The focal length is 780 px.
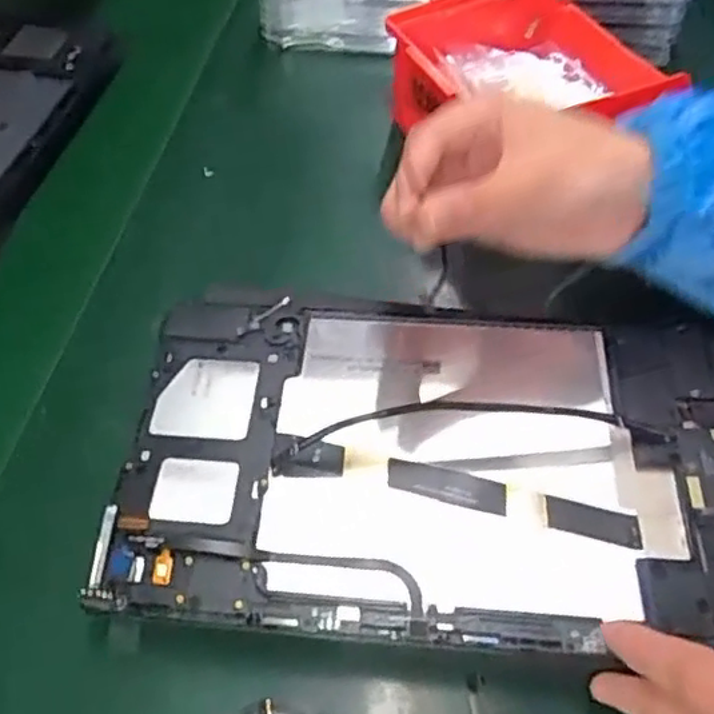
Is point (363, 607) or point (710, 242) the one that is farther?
point (710, 242)

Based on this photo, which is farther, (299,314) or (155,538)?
(299,314)

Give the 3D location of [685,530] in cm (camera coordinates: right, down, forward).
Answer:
(12.2, 6.5, 29.7)

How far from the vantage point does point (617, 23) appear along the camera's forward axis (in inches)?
19.99

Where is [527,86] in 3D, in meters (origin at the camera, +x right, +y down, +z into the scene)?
(0.100, -0.160, 0.467)

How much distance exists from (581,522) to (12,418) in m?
0.265

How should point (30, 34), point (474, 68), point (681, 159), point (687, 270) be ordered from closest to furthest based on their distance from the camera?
point (681, 159) < point (687, 270) < point (474, 68) < point (30, 34)

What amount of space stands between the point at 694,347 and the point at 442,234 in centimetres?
12.9

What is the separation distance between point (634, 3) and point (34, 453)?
0.445m

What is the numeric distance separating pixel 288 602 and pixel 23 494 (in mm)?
149

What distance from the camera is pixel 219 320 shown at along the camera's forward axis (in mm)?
367

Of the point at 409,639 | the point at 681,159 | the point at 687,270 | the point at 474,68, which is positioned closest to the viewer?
the point at 409,639

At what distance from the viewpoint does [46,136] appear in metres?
0.471

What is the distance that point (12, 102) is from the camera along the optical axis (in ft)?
1.647

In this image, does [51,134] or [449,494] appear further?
[51,134]

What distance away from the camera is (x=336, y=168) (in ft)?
1.591

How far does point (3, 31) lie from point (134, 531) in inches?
16.90

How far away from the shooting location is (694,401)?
32.9 centimetres

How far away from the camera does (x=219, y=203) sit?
47.0 centimetres

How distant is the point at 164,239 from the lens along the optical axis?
1.504ft

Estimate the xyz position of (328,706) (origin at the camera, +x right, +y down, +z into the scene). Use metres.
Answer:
(-0.011, 0.127, 0.283)

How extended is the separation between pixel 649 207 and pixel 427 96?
0.559ft

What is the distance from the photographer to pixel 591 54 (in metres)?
0.506
